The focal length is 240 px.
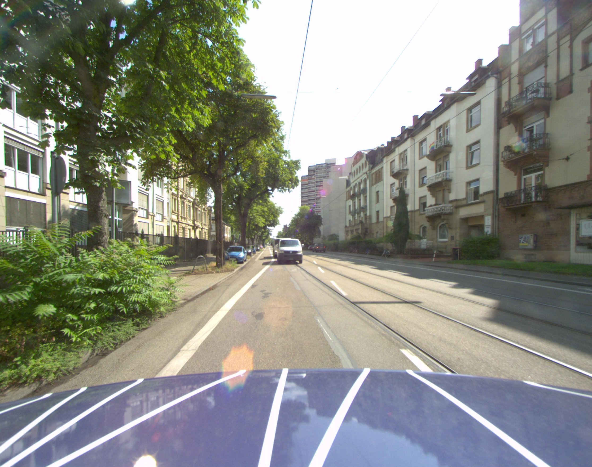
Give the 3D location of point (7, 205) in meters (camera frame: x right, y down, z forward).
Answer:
(-14.35, -1.39, 11.45)

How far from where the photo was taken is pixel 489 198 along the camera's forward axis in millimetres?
21704

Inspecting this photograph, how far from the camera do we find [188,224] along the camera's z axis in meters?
37.8

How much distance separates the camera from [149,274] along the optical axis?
527cm

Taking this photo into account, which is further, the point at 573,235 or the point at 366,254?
the point at 366,254

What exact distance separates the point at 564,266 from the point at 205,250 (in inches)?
1092

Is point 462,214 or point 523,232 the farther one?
point 462,214

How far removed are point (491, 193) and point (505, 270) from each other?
10.2 metres

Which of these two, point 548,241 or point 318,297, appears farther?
point 548,241

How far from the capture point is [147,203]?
25.3 m

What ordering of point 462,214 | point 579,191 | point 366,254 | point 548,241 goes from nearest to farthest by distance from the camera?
point 579,191 < point 548,241 < point 462,214 < point 366,254

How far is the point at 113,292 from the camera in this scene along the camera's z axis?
3.91m

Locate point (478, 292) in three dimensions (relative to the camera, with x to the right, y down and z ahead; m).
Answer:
(6.07, 2.00, 8.21)

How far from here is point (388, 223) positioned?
39654 millimetres

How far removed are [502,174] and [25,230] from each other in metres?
32.7

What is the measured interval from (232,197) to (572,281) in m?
22.6

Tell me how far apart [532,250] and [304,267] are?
1649 centimetres

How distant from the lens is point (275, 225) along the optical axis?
232ft

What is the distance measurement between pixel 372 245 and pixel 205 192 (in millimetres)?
26659

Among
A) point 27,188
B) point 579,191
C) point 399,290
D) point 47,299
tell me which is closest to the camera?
point 47,299

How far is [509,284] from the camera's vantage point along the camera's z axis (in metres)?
10.3

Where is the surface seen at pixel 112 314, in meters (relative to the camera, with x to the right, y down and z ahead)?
(-2.99, 1.33, 3.71)

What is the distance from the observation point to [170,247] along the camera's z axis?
667 inches
